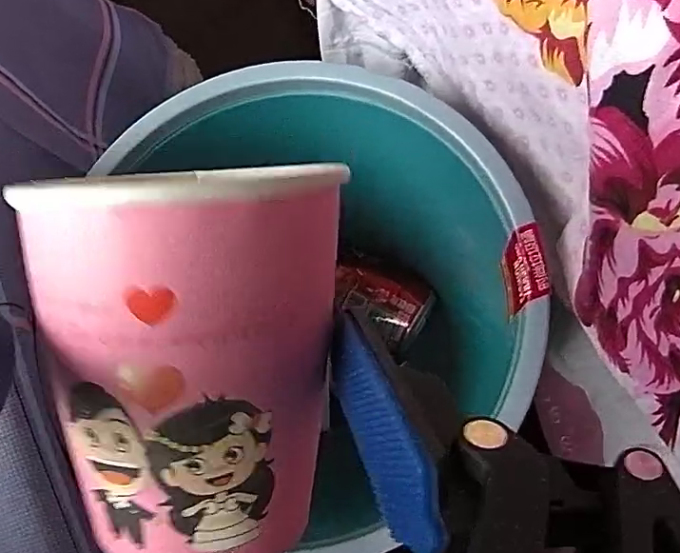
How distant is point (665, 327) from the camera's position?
0.611 ft

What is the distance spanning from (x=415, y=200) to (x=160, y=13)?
0.766 meters

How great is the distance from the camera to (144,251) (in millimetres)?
87

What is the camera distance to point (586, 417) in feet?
1.215

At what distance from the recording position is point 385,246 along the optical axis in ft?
1.418

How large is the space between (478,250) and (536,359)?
92 millimetres

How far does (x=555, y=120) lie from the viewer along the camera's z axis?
0.225 metres

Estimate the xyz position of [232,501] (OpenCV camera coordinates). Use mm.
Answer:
(-18, 42, 103)

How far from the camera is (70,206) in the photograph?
0.282 feet

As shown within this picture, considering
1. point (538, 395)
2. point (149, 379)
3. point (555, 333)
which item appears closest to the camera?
point (149, 379)

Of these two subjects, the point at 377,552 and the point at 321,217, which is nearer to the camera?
the point at 321,217

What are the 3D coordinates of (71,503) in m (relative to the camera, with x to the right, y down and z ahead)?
(-0.095, 0.091, 0.196)

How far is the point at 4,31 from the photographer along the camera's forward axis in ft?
0.939

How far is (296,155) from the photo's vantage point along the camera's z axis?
12.84 inches

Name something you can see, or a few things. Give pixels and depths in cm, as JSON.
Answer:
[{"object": "pink paper cup", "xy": [184, 369], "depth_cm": 9.4}, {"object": "teal bin", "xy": [469, 169], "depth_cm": 26.5}, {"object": "red wrapper", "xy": [383, 303], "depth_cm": 44.1}]

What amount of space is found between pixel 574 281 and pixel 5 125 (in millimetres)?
286

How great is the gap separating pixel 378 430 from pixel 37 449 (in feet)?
0.520

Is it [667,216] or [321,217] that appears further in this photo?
[667,216]
